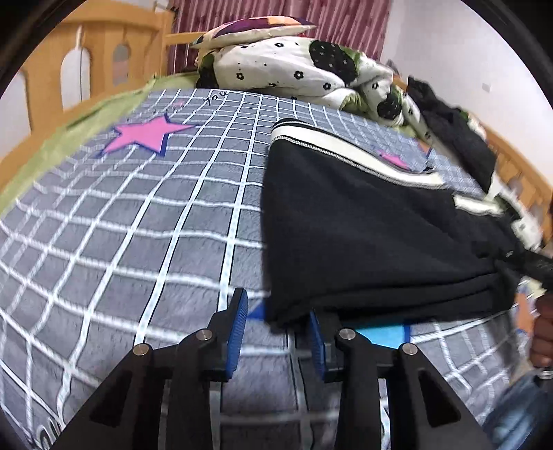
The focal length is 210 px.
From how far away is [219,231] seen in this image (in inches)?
6.20

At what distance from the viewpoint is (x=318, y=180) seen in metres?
0.190

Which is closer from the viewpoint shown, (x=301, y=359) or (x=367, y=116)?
(x=301, y=359)

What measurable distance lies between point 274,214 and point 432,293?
0.429 feet

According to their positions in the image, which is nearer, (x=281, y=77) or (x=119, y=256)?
(x=119, y=256)

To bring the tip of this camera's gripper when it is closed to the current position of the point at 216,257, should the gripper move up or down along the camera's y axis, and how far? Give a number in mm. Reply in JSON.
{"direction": "up", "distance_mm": 23}

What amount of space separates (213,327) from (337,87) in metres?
0.687

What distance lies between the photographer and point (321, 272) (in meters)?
0.113

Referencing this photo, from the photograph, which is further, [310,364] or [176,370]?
[310,364]

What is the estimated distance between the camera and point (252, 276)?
13.5 cm

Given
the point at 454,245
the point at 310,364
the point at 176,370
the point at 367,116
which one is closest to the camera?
the point at 176,370

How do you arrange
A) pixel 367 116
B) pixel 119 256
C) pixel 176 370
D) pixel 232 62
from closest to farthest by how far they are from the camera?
pixel 176 370, pixel 119 256, pixel 232 62, pixel 367 116

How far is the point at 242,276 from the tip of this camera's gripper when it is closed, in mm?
23

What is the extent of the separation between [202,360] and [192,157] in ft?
0.772

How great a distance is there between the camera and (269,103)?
444 mm

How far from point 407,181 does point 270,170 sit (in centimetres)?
19.7

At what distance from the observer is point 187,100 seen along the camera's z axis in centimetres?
40.0

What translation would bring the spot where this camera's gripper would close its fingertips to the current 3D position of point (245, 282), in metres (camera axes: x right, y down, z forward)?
(-0.017, -0.008, 0.001)

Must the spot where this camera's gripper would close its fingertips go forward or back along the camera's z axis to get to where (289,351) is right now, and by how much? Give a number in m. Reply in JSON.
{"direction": "back", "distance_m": 0.025}

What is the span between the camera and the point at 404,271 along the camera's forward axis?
4.55 inches

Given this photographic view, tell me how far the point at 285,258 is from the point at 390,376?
8.6 cm

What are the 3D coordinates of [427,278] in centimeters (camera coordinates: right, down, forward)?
(10.6, 2.6, 11.6)

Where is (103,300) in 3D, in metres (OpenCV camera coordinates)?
(-0.107, 0.038, 0.099)

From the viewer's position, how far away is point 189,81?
0.626 m

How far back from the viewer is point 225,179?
0.208m

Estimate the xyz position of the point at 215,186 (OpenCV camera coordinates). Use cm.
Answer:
(-5.6, -5.3, 19.7)

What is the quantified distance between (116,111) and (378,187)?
577 millimetres
